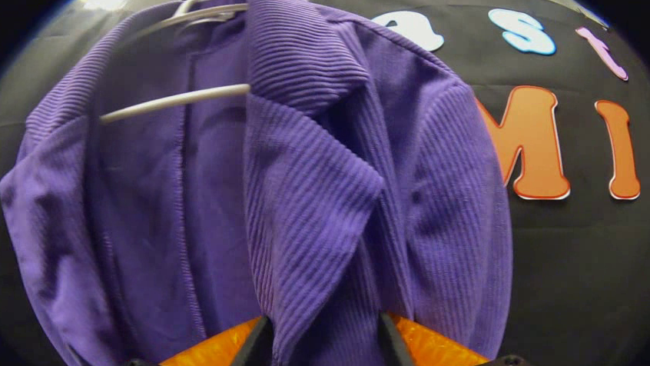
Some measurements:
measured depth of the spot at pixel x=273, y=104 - 3.9 inches
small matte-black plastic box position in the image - no small matte-black plastic box in this image
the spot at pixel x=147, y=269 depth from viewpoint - 5.6 inches
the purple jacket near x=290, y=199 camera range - 3.7 inches
